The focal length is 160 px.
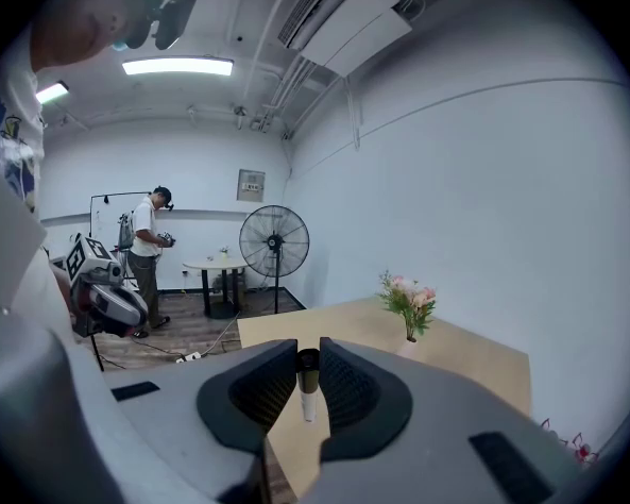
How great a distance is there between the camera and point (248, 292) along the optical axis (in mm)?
2717

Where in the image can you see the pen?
(306, 387)

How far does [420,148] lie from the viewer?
87.0 cm

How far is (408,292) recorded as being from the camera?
40.7 centimetres

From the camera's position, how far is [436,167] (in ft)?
2.617

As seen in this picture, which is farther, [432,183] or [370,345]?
[432,183]

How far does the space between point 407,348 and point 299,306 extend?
214.0 cm

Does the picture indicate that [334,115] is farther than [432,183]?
Yes

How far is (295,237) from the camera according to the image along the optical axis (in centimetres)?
169.0

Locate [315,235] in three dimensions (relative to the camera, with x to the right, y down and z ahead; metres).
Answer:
(0.001, -0.208, 2.022)

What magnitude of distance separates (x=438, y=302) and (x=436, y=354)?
1.353ft

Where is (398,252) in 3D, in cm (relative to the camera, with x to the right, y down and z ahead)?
(58.2, 0.1, 104.9)

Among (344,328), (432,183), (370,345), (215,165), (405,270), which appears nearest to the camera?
(370,345)

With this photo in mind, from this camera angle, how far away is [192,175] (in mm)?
2046

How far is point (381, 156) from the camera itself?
45.23 inches

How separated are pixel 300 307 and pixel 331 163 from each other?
79.40 inches

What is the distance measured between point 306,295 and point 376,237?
135.6 cm

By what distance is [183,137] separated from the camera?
6.016ft
